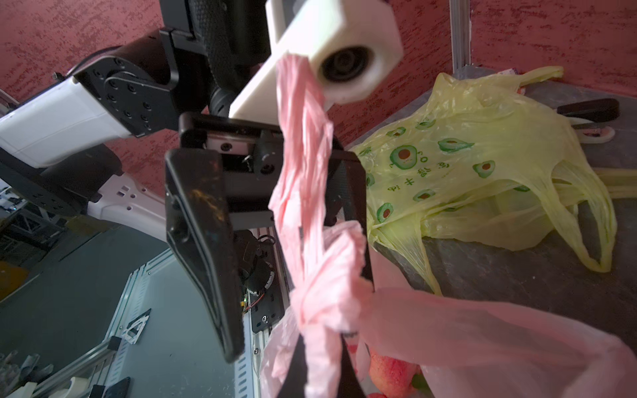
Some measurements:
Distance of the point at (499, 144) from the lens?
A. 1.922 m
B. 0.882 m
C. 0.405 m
C.
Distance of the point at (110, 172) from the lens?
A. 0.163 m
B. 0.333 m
B.
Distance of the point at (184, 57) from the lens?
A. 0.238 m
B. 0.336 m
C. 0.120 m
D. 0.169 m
D.
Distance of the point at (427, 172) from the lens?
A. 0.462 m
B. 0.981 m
A.
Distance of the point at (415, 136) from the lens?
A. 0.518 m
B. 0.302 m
A.
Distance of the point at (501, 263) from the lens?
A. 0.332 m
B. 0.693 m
A.
